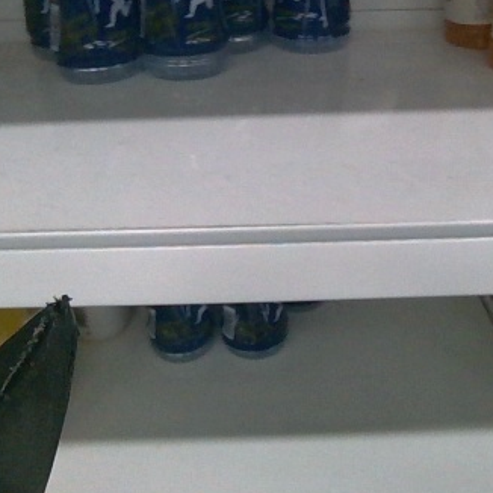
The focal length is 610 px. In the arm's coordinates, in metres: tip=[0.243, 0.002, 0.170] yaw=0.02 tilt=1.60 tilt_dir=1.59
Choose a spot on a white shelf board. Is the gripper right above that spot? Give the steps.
White shelf board: pixel (268, 177)
Where the gripper would land: below the picture
Error right in the picture ≈ -0.006 m
Error up in the picture ≈ 0.219 m
Picture right, in the arm's axes = (cos(yaw), sin(yaw)) = (cos(0.02), sin(0.02)) = (1.000, 0.020)
Picture up, in the arm's axes = (-sin(yaw), cos(yaw)) = (-0.020, 1.000)
Move = error right * picture right + error up * picture up = -0.006 * (1.000, 0.020) + 0.219 * (-0.020, 1.000) = (-0.010, 0.219) m
Goal = tip + move = (0.243, 0.002) + (-0.010, 0.219) = (0.233, 0.221) m
Distance to move = sqrt((-0.010)^2 + 0.219^2) = 0.219 m
Lined up (within 0.02 m)? 0.219 >= 0.02, so no
